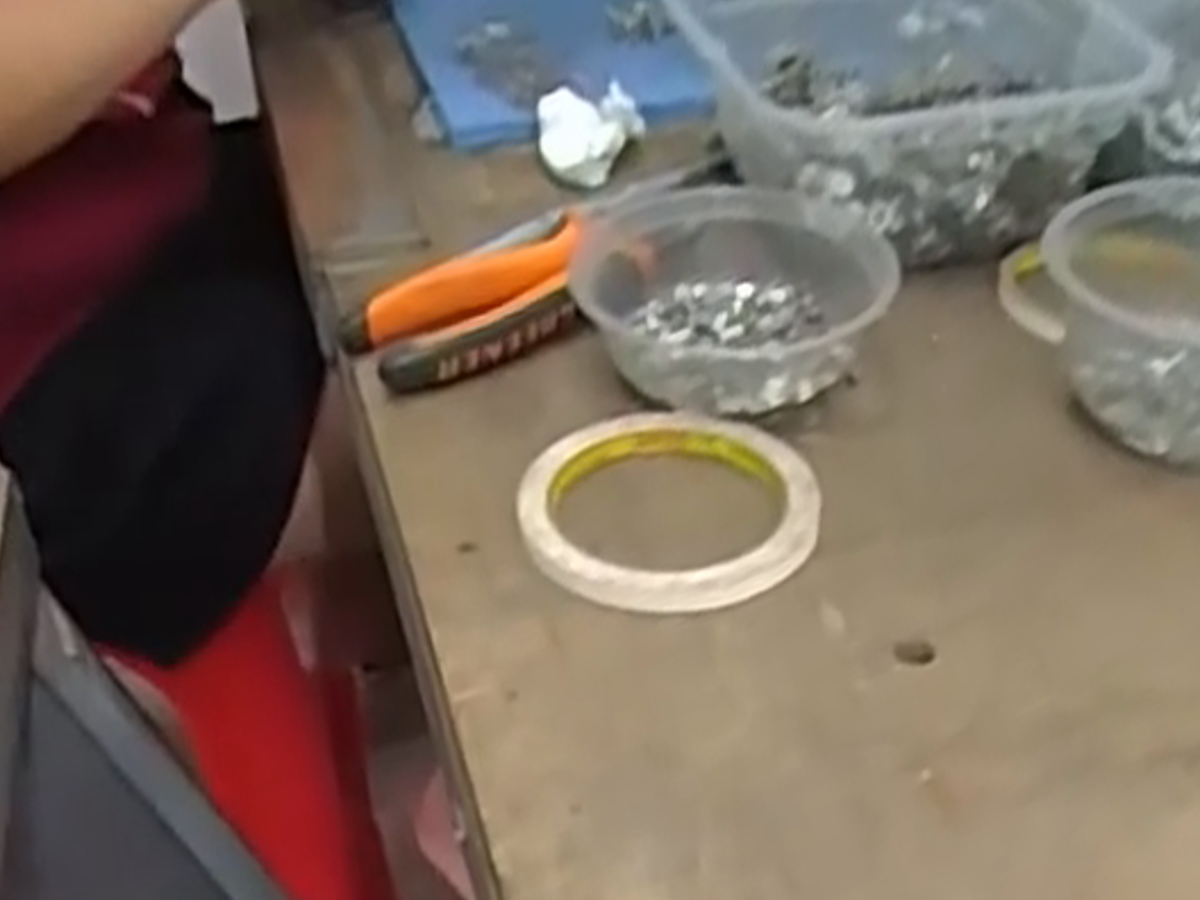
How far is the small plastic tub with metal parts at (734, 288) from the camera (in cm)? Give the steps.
Endpoints: (568, 279), (900, 279)
Real size ≈ 12.4 cm
Size in pixels = 900 - 568 = 332 px
Focal length ≈ 1680 px
Distance from the camera = focal length * real size / size in pixels = 1680 * 12.4 / 332 = 62.7 cm
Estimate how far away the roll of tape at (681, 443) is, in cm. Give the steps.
Endpoints: (515, 508), (822, 508)
Real size ≈ 10.1 cm
Size in pixels = 822 - 515 = 307 px
Distance from the camera = focal length * real size / size in pixels = 1680 * 10.1 / 307 = 55.3 cm
